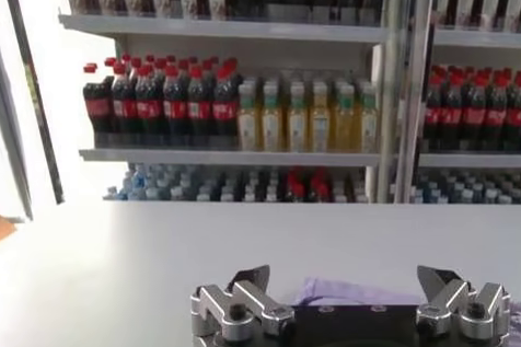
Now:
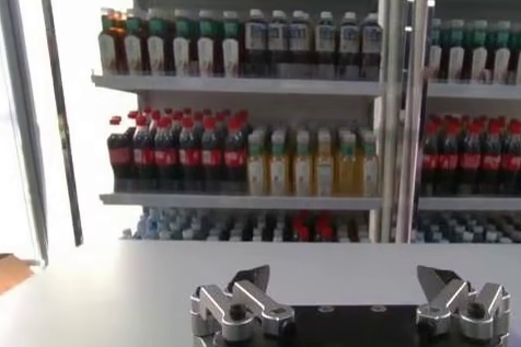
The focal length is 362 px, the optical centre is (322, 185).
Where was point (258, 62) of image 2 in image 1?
[247, 3]
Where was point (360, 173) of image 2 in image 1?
[358, 128]
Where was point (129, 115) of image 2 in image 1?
[106, 62]
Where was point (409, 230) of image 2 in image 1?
[408, 188]
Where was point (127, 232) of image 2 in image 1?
[112, 190]
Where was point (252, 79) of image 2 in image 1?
[241, 22]
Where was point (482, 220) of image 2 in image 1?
[481, 177]
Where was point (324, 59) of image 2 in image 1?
[321, 0]
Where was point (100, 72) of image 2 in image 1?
[68, 11]
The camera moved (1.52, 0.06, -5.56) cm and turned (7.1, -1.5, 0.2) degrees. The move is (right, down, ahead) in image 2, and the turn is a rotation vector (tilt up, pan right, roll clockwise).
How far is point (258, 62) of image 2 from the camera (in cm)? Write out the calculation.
In image 1: (247, 3)
Lens distortion: small
Without the rotation = (247, 3) rotated by (-7.1, 1.5, -0.2) degrees = (260, 57)
Shift in y = 57 - 62 = -5 px, too small to triangulate
Estimated depth ≈ 110.3 cm
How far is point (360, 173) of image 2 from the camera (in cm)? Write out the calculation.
In image 1: (358, 128)
Lens distortion: small
Without the rotation = (358, 128) rotated by (-7.1, 1.5, -0.2) degrees = (367, 173)
Shift in x = 367 - 360 = 7 px, too small to triangulate
Estimated depth ≈ 116.1 cm
